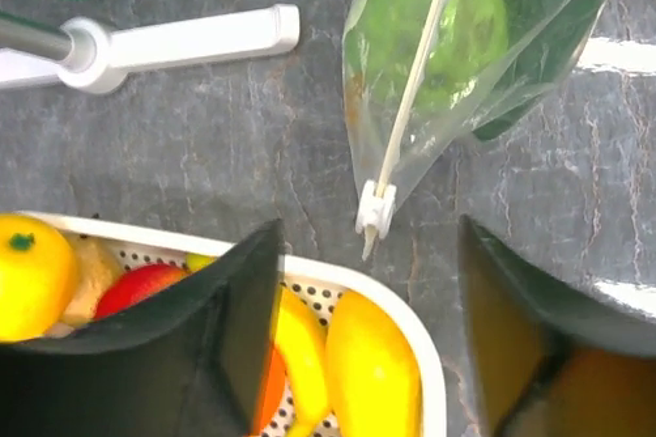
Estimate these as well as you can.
I'd like the distance from the camera to the orange food at (277,385).

about 33.8 centimetres

fingers to the white tray at (337,280) how far

about 14.8 centimetres

teleop check: sideways distance from claw to the orange food at (277,385)?

left by 6.3 centimetres

